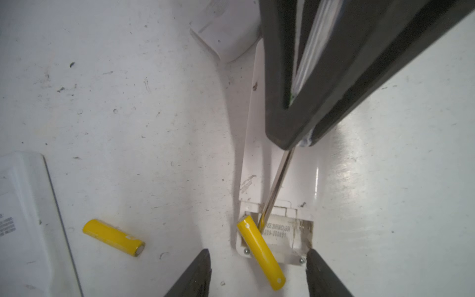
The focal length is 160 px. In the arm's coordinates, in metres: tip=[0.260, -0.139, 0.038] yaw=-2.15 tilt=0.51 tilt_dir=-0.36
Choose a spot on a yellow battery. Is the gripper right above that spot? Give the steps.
Yellow battery: pixel (96, 228)
Spot straight below the gripper: (254, 251)
Offset right in the image ~ -0.115 m
Offset up in the image ~ 0.006 m
Image right, in the arm's axes = (cos(yaw), sin(yaw)) = (cos(-2.15), sin(-2.15)) = (-0.547, -0.837)
Image up, in the arm's axes = (-sin(yaw), cos(yaw)) = (0.837, -0.547)
Move = offset right * image right + offset up * image up = -0.115 * (-0.547, -0.837) + 0.006 * (0.837, -0.547) = (0.068, 0.093) m
New position = tip + move = (0.260, -0.139) + (0.068, 0.093) = (0.328, -0.046) m
Distance to move = sqrt(0.068**2 + 0.093**2) = 0.115 m
Lined up (within 0.02 m)? 0.115 >= 0.02, so no
